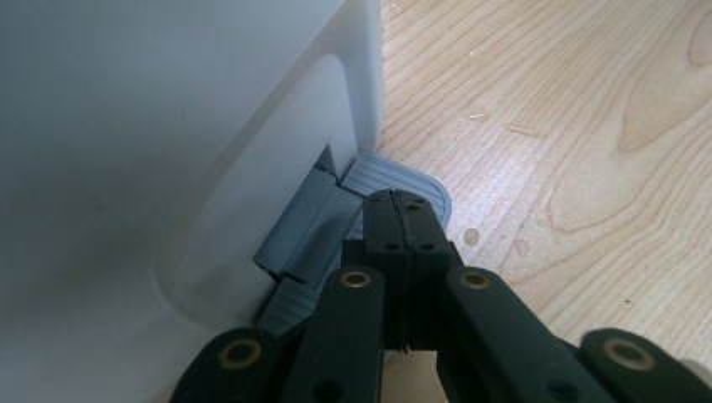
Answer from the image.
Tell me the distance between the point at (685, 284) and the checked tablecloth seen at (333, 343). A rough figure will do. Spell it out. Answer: Checked tablecloth not visible
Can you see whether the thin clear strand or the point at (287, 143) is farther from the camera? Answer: No thin clear strand in this image
